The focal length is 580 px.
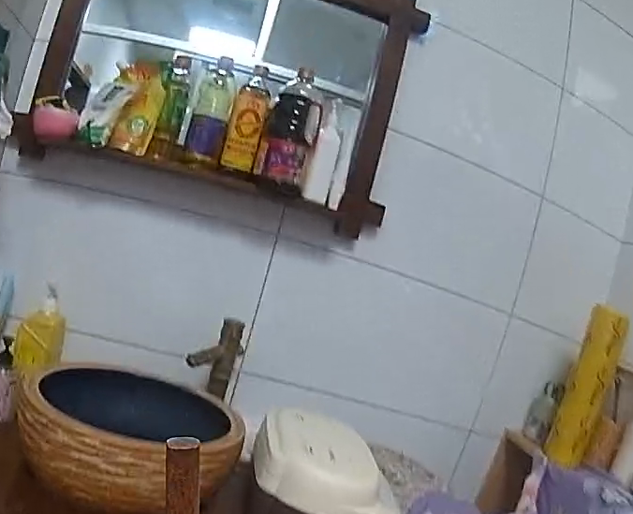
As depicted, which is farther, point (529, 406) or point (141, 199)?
point (529, 406)

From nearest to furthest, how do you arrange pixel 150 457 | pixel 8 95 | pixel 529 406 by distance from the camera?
pixel 150 457 < pixel 8 95 < pixel 529 406

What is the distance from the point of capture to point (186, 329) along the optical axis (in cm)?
115.4

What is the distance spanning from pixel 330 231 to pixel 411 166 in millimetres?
239

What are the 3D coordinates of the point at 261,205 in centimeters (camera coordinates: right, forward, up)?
(-10.9, 117.9, 10.6)

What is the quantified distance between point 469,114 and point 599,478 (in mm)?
822

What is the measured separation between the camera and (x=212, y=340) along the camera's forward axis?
116.8 cm

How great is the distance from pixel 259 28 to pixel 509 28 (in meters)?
0.607

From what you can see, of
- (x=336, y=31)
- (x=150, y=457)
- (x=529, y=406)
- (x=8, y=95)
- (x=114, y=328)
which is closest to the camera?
(x=150, y=457)

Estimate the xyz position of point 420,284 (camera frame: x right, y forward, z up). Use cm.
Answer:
(23.3, 127.1, -5.3)

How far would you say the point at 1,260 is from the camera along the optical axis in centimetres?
105.4

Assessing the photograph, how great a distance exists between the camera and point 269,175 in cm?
106.1

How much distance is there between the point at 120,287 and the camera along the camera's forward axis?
1118 mm

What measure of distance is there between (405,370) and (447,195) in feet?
1.322

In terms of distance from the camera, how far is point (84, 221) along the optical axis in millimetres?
1095

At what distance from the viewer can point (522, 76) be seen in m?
1.304

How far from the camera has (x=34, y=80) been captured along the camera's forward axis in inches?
41.08

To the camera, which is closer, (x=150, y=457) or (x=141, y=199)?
(x=150, y=457)

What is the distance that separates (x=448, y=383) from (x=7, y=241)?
102.6 centimetres

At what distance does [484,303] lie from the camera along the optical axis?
131.3 cm

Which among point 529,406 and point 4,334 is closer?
point 4,334

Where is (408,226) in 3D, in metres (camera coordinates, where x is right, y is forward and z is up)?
(0.203, 1.257, 0.072)

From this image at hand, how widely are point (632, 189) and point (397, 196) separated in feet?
2.348
